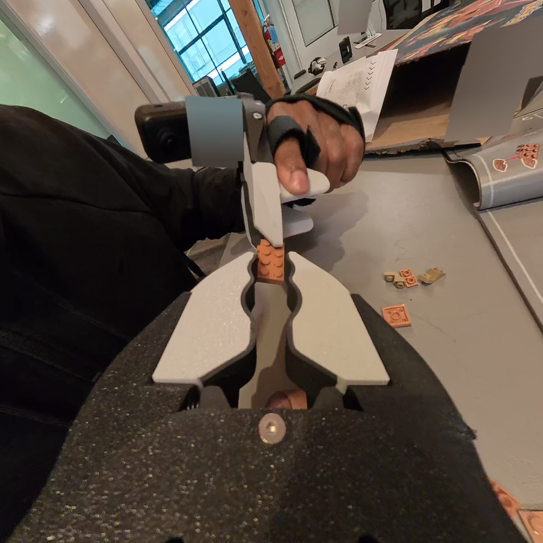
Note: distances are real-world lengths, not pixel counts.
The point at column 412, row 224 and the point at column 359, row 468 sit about 9.0 in from each other.
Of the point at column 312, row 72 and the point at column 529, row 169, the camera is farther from the point at column 312, row 72.
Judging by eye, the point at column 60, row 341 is 7.0 in from the camera.
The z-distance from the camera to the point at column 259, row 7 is 169.5 in.
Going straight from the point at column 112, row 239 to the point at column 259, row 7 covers 251.6 in.
